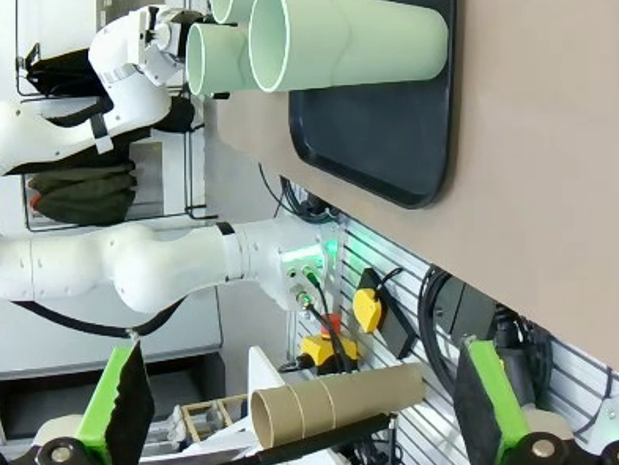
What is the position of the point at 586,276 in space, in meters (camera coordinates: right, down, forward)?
(0.195, 0.033, 0.368)

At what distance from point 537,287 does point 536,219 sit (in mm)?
53

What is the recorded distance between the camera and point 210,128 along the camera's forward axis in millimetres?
4238

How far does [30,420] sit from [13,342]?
114.8 cm

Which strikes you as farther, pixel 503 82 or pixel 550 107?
pixel 503 82

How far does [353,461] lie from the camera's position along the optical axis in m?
1.017

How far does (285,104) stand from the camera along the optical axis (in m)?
0.814

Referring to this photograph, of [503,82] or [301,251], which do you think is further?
[301,251]

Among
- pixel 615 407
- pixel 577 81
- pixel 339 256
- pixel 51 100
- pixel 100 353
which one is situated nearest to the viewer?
pixel 577 81

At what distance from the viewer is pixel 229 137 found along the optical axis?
1090 mm

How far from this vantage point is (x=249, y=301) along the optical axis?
3.913 metres

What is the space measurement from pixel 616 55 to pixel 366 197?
35.4 centimetres

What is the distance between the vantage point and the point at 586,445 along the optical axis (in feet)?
1.758

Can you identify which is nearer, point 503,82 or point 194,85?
point 503,82

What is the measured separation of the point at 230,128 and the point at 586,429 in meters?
0.811

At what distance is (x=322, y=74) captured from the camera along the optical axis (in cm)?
42.9

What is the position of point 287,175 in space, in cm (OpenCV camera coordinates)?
(-3.2, -8.3, 83.4)

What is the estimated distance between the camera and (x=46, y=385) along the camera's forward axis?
5.017m

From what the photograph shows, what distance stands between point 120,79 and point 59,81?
3.250m

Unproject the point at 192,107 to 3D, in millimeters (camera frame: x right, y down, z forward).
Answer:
(-851, -905, 4021)

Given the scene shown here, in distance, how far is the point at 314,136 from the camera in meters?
0.732

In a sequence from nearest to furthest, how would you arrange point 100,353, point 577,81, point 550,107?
point 577,81 → point 550,107 → point 100,353

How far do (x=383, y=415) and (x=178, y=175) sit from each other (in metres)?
3.761
